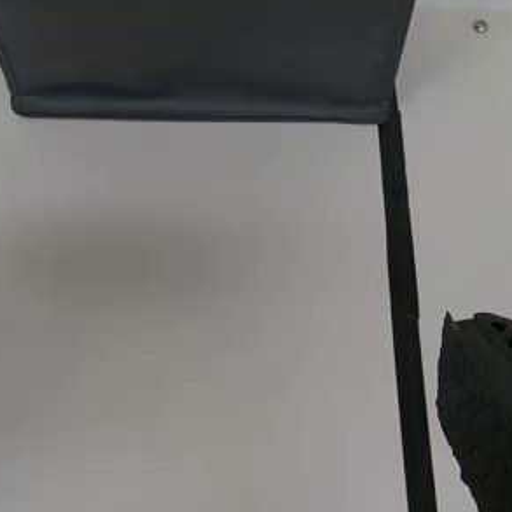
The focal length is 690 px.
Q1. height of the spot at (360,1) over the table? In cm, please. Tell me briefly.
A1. Its height is 11.0 cm.

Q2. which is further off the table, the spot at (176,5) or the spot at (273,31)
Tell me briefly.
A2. It's the spot at (176,5).

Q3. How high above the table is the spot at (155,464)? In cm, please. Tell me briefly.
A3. It's 0.0 cm up.

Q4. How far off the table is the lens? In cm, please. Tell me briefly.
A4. The camera is at 43.2 cm.

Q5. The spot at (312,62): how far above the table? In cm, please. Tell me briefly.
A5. Its height is 5.6 cm.

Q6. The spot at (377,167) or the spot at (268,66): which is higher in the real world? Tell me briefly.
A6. It's the spot at (268,66).

